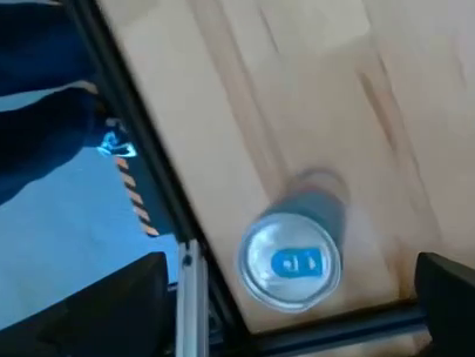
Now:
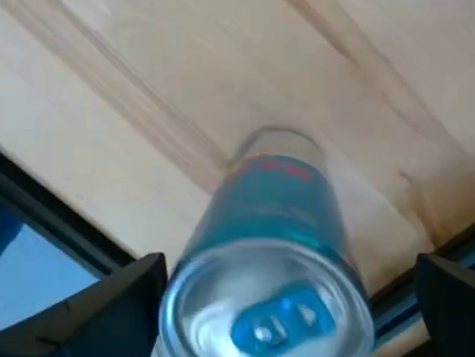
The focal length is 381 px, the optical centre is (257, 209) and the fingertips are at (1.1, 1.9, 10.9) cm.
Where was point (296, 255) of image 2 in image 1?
[320, 233]
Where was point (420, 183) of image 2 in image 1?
[406, 249]
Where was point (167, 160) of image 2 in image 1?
[250, 161]
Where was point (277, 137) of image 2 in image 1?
[327, 178]
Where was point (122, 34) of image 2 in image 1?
[265, 80]
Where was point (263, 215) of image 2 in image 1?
[311, 210]
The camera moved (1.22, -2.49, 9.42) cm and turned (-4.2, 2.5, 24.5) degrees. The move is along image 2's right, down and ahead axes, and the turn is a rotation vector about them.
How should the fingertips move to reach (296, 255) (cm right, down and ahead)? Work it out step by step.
Match in image 1: (320, 233)
Lens distortion: small
Corrected for the turn = (320, 233) rotated by (4.2, -2.5, -24.5) degrees = (302, 181)
Disparity in y = 181 - 255 = -74 px
Pixels from centre = 181 - 209 = -28 px
Depth = (focal length * move down - pixels from centre * move ahead) / disparity = (381 * (-2.49) - (-28) * 9.42) / (-74) = (-948.69 - (-263.76)) / (-74) = -684.93 / (-74) = 9.3 cm
Right of the camera = (x - centre x) * depth / focal length = (296 - 257) * 9.3 / 381 = 1.0 cm
Down from the camera = (y - centre y) * depth / focal length = (255 - 209) * 9.3 / 381 = 1.1 cm
From the fingertips = (right, down, depth) - fingertips = (1.0, 1.1, 9.3) - (1.1, 1.9, 10.9) = (-0.1, -0.8, -1.6) cm
Would the fingertips close on that exact spot? maybe
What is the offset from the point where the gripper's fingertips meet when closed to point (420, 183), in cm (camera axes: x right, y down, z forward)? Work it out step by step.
Match in image 1: (406, 249)
Lens distortion: small
Corrected for the turn = (406, 249) rotated by (4.2, -2.5, -24.5) degrees = (385, 161)
Disparity in x = 385 - 420 = -35 px
Pixels from centre = 385 - 257 = 128 px
Depth = (focal length * move right - pixels from centre * move ahead) / disparity = (381 * 1.22 - 128 * 9.42) / (-35) = (464.82 - 1205.76) / (-35) = -740.94 / (-35) = 21.2 cm
Right of the camera = (x - centre x) * depth / focal length = (420 - 257) * 21.2 / 381 = 9.1 cm
Down from the camera = (y - centre y) * depth / focal length = (183 - 209) * 21.2 / 381 = -1.4 cm
From the fingertips = (right, down, depth) - fingertips = (9.1, -1.4, 21.2) - (1.1, 1.9, 10.9) = (8.0, -3.3, 10.3) cm
Would the fingertips close on that exact spot? no
